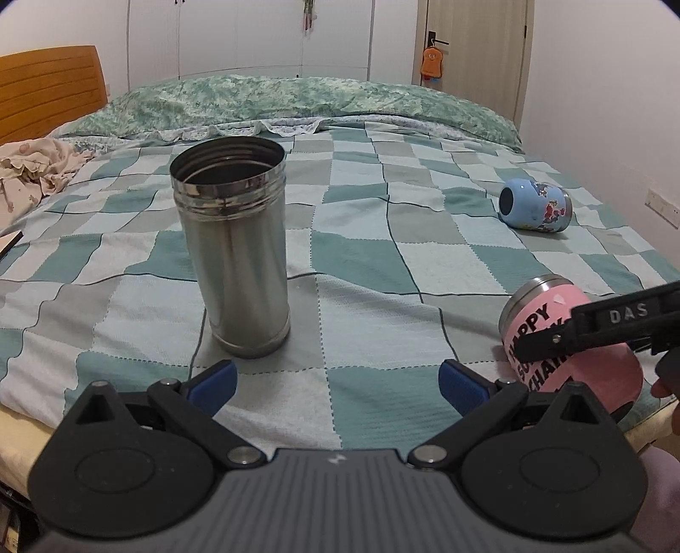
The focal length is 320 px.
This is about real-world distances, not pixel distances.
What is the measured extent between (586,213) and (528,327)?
541 millimetres

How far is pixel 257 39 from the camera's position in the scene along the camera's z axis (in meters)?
1.54

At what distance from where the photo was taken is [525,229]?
0.44 meters

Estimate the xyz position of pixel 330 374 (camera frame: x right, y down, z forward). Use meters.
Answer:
(-0.007, 0.062, 0.211)

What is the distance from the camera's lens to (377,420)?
18.4 centimetres

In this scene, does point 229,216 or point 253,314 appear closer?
point 229,216

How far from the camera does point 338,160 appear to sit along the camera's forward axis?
1.991 feet

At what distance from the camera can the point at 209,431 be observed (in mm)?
68

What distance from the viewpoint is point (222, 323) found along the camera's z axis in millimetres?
202

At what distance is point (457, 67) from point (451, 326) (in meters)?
2.23

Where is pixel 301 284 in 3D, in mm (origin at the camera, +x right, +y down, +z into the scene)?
(-34, 0, 283)

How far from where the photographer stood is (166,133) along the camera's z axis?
752mm

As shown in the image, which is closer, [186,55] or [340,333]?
[340,333]

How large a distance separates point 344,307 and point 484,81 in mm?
2341

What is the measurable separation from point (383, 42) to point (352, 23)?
9.36 inches

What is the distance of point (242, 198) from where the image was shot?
0.14m

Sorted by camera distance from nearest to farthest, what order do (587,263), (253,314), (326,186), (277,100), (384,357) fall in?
(253,314) < (384,357) < (587,263) < (326,186) < (277,100)

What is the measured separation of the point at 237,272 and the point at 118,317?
0.15 meters

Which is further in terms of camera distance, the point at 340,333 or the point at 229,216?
the point at 340,333

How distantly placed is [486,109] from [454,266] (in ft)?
3.43

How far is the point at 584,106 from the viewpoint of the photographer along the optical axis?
1277 mm

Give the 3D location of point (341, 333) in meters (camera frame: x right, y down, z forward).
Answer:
(0.002, 0.038, 0.247)

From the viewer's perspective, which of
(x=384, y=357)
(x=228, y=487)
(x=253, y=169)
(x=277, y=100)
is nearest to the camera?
(x=228, y=487)
